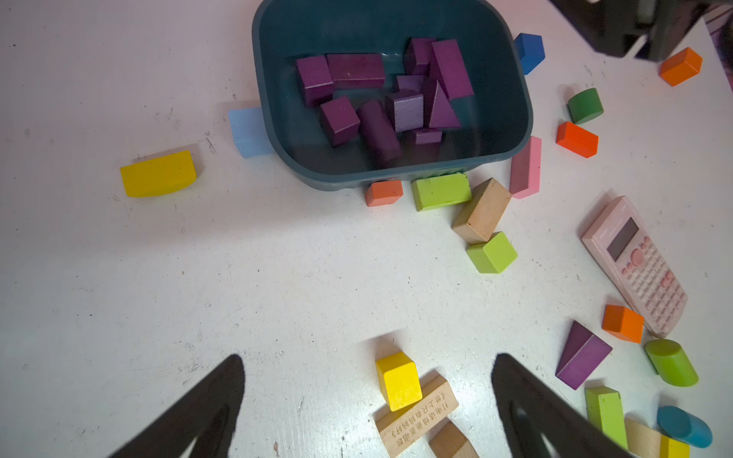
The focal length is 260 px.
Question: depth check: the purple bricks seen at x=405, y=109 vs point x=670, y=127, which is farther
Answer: Point x=670, y=127

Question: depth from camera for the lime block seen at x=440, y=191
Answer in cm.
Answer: 27 centimeters

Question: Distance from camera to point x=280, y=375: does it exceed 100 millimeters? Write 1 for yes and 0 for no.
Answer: 1

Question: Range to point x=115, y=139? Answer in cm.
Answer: 22 centimeters

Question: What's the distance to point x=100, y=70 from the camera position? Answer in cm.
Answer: 23 centimeters

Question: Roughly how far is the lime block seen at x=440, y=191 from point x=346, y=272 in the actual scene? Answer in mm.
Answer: 123 millimeters

